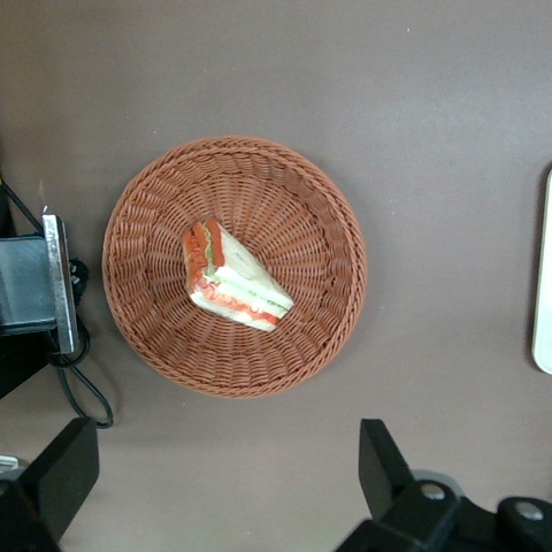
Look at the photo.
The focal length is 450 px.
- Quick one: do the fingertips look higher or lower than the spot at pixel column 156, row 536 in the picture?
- Higher.
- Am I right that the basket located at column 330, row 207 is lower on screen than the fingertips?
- No.
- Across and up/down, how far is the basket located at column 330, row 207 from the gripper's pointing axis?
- 8.3 cm to the right, 7.8 cm up.
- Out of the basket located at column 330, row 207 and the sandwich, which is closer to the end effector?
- The sandwich.
